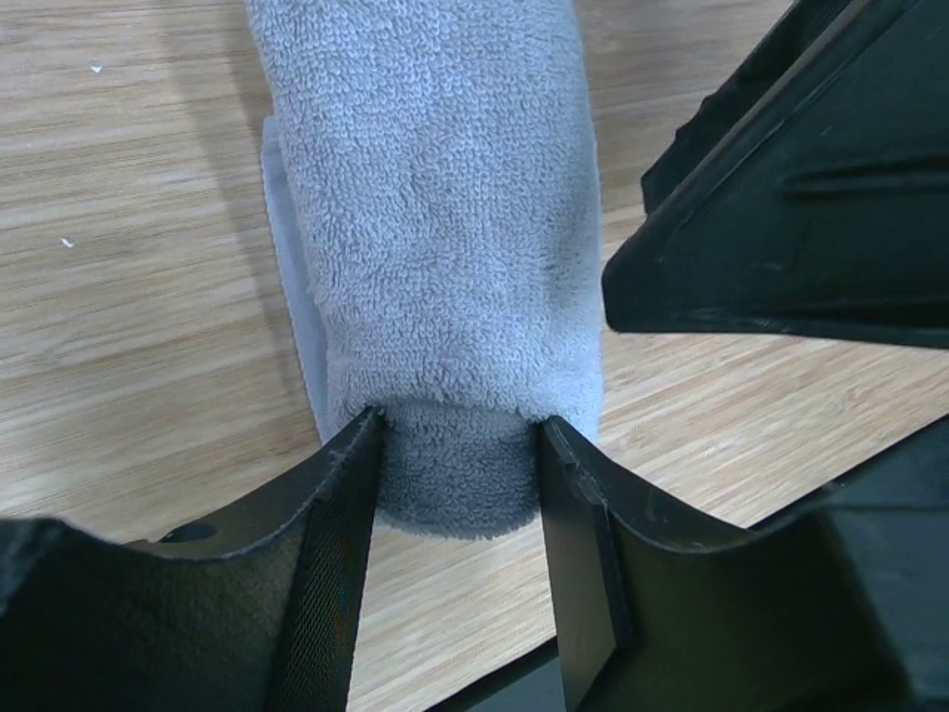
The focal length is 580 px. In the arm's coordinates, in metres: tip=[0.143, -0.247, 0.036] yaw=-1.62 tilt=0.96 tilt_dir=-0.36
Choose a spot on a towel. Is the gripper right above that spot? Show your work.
Towel: at (433, 181)
Where the gripper would land: (462, 430)
Error right in the picture ≈ -0.015 m
Error up in the picture ≈ 0.056 m
Picture right, in the arm's axes = (cos(yaw), sin(yaw)) = (cos(-1.62), sin(-1.62)) = (-0.049, -0.999)
Picture up, in the arm's axes = (-sin(yaw), cos(yaw)) = (0.999, -0.049)
Move = error right × picture right + error up × picture up = -0.015 × (-0.049, -0.999) + 0.056 × (0.999, -0.049) = (0.057, 0.012) m
Target = tip + move = (0.143, -0.247) + (0.057, 0.012) = (0.200, -0.235) m
Distance to move = √(0.057² + 0.012²) = 0.058 m
Lined up (within 0.02 m)? 0.058 ≥ 0.02, so no
